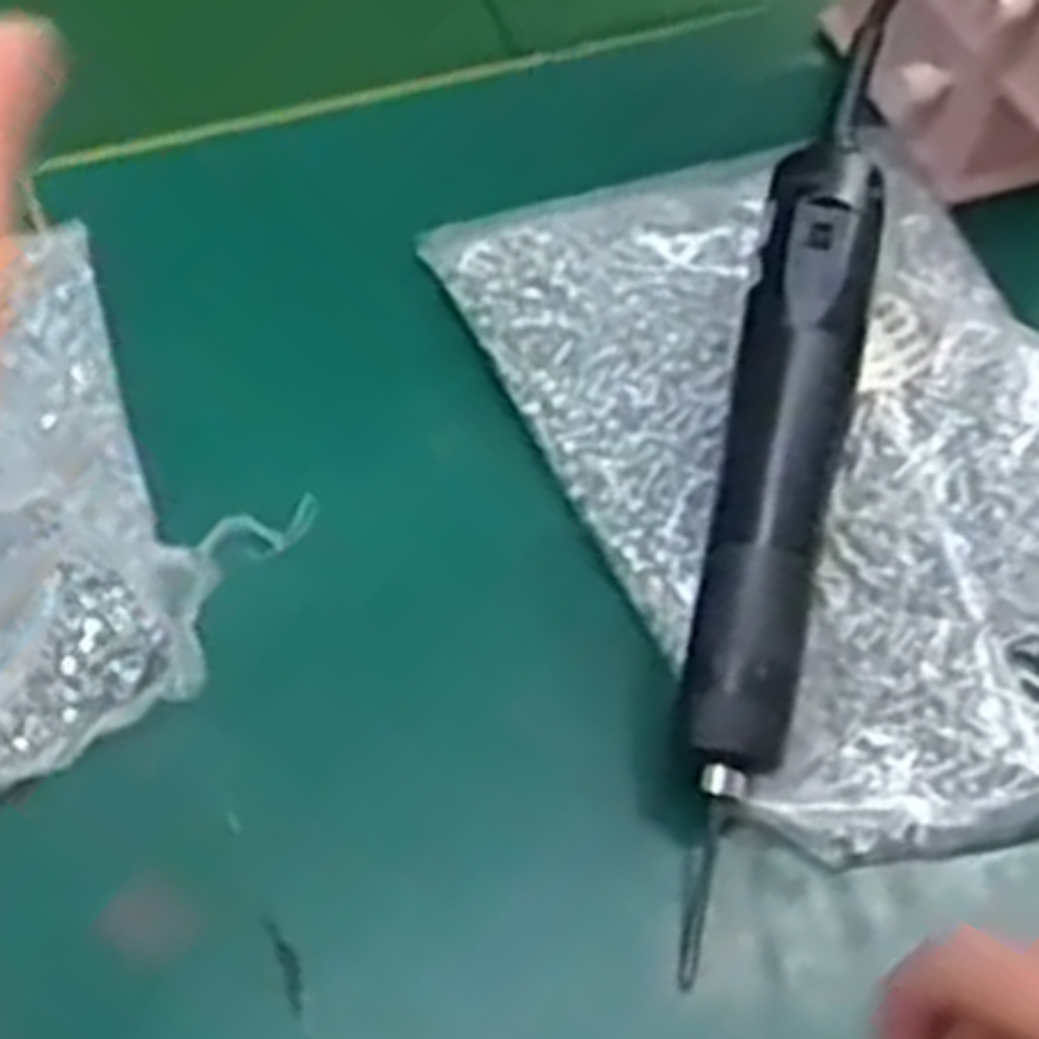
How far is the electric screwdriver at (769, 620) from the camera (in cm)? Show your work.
Opposite edges: (838, 148), (685, 992)
Real size across the view ≈ 25.9 cm
Size in the image = √((838 - 685)² + (992 - 148)²) = 858 px
Focal length ≈ 1710 px
Depth = focal length · real size / size in the image = 1710 · 25.9 / 858 = 51.6 cm
